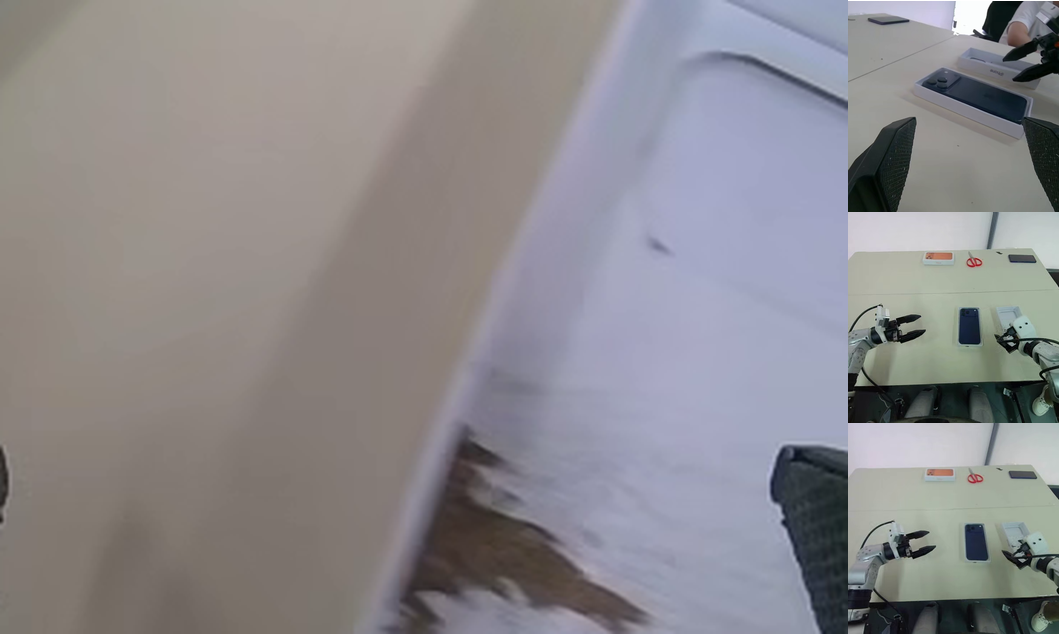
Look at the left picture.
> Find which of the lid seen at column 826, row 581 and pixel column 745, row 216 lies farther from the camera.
pixel column 745, row 216
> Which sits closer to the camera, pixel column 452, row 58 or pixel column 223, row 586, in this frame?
Going with pixel column 223, row 586.
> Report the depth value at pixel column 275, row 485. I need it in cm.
The depth is 13.2 cm.
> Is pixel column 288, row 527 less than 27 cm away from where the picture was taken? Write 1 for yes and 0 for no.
1
